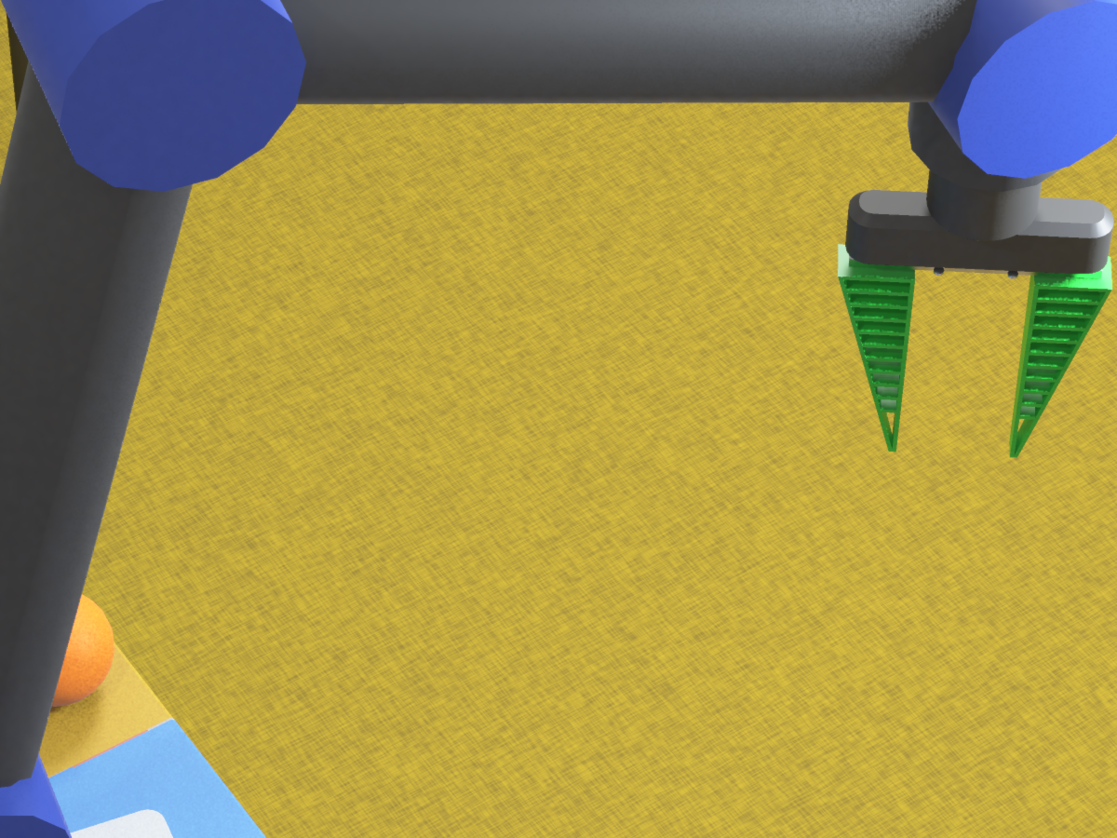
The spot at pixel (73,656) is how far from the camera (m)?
2.01 m
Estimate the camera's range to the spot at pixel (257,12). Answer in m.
1.43 m
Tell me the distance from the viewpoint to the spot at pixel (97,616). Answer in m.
2.02 m
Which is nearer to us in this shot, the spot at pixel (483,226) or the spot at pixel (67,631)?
The spot at pixel (67,631)
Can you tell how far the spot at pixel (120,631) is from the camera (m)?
3.16 m
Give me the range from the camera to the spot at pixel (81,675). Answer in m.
2.01 m
